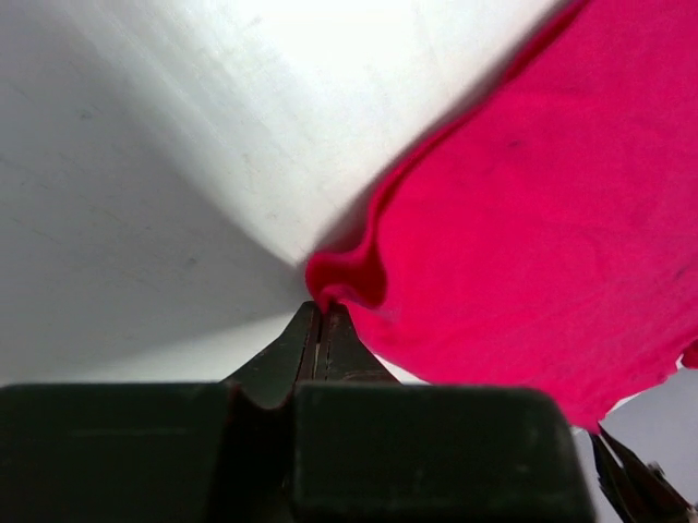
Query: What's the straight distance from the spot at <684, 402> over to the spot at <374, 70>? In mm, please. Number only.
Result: 919
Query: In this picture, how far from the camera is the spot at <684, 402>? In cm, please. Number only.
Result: 74.2
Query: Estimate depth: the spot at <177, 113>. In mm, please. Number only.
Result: 90
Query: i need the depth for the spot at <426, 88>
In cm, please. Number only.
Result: 11.1
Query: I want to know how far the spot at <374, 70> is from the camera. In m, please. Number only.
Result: 0.101
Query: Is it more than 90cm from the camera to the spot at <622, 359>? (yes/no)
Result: no
